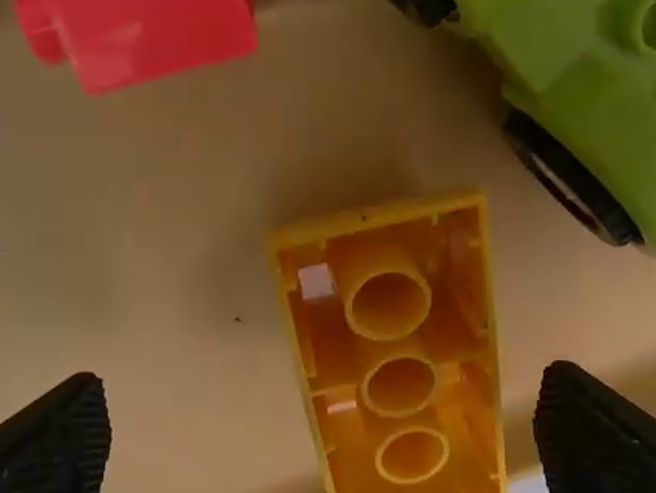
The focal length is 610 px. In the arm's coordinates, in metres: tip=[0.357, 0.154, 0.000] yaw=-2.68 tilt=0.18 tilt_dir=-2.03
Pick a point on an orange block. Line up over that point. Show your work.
Orange block: pixel (400, 380)
Going straight down, the gripper lands at: (321, 393)
Gap right in the image ≈ 0.013 m
Gap up in the image ≈ -0.002 m
Image right, in the arm's axes = (cos(yaw), sin(yaw)) = (cos(-2.68), sin(-2.68)) = (-0.895, -0.445)
Image up, in the arm's axes = (-sin(yaw), cos(yaw)) = (0.445, -0.895)
Move = gap right × image right + gap up × image up = 0.013 × (-0.895, -0.445) + (-0.002) × (0.445, -0.895) = (-0.013, -0.004) m
Goal = tip + move = (0.357, 0.154) + (-0.013, -0.004) = (0.344, 0.150) m
Distance to move = √((-0.013)² + (-0.004)²) = 0.014 m
Lined up before the move (within 0.02 m)? 0.014 < 0.02, so yes
